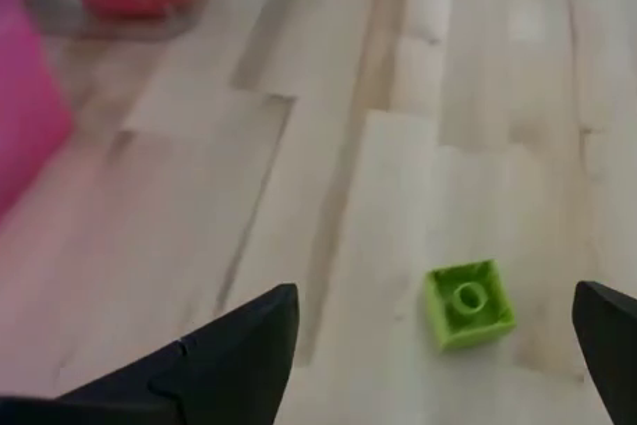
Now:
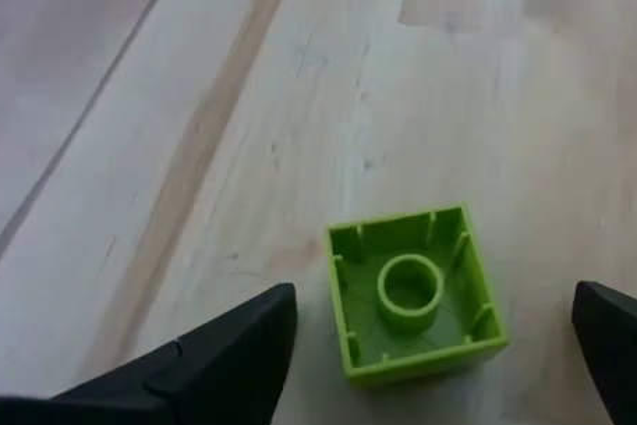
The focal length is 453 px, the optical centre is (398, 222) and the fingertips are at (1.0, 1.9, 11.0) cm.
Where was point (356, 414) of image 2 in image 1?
[437, 367]
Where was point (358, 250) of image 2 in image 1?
[441, 282]
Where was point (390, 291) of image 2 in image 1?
[457, 301]
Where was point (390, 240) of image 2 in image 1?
[458, 276]
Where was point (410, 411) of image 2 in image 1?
[464, 363]
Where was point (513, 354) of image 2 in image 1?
[518, 332]
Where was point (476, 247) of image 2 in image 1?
[499, 279]
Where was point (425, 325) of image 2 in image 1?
[474, 318]
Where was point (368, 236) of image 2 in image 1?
[447, 274]
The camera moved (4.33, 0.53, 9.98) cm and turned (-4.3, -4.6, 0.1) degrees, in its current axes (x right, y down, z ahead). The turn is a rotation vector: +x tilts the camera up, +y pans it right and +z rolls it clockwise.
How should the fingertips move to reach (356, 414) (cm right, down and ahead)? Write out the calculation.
Same point in image 1: (437, 367)
Lens distortion: small
Without the rotation = (437, 367) rotated by (4.3, 4.6, -0.1) degrees = (473, 331)
Shift in x = 473 - 356 = 117 px
Pixels from centre = 473 - 398 = 75 px
Depth = (focal length * move right - pixels from centre * move ahead) / shift = (453 * 4.33 - 75 * 9.98) / 117 = (1961.49 - 748.5) / 117 = 1212.99 / 117 = 10.4 cm
Right of the camera = (x - centre x) * depth / focal length = (356 - 398) * 10.4 / 453 = -1.0 cm
Down from the camera = (y - centre y) * depth / focal length = (414 - 222) * 10.4 / 453 = 4.4 cm
Offset = (right, down, depth) - fingertips = (-1.0, 4.4, 10.4) - (1.0, 1.9, 11.0) = (-2.0, 2.5, -0.6) cm
If I closed now, would that point be between the fingertips? no
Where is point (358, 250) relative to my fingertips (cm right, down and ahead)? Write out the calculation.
Same point in image 1: (441, 282)
Lens distortion: small
Without the rotation = (441, 282) rotated by (4.3, 4.6, -0.1) degrees = (478, 248)
Shift in x = 478 - 358 = 120 px
Pixels from centre = 478 - 398 = 80 px
Depth = (focal length * move right - pixels from centre * move ahead) / shift = (453 * 4.33 - 80 * 9.98) / 120 = (1961.49 - 798.4) / 120 = 1163.09 / 120 = 9.7 cm
Right of the camera = (x - centre x) * depth / focal length = (358 - 398) * 9.7 / 453 = -0.9 cm
Down from the camera = (y - centre y) * depth / focal length = (250 - 222) * 9.7 / 453 = 0.6 cm
Offset = (right, down, depth) - fingertips = (-0.9, 0.6, 9.7) - (1.0, 1.9, 11.0) = (-1.9, -1.3, -1.3) cm
If I closed now, would that point be between the fingertips? maybe
